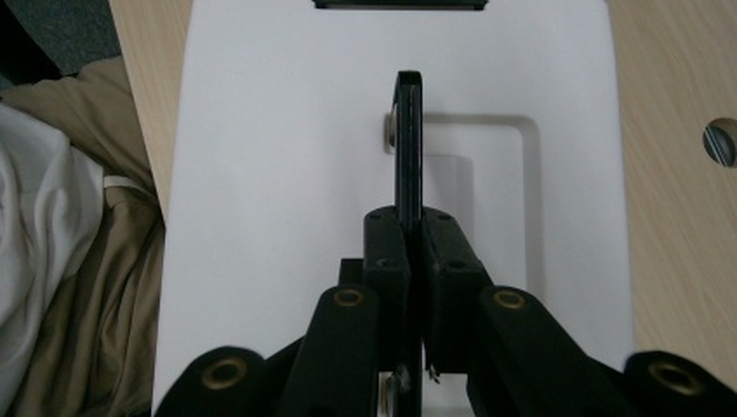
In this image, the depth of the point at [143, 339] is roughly 15.6 in.
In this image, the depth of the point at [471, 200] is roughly 5.4 in.
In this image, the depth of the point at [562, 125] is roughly 5.3 in.
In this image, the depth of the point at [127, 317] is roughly 15.5 in.
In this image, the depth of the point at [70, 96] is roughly 16.4 in.
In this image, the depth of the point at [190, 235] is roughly 5.5 in.
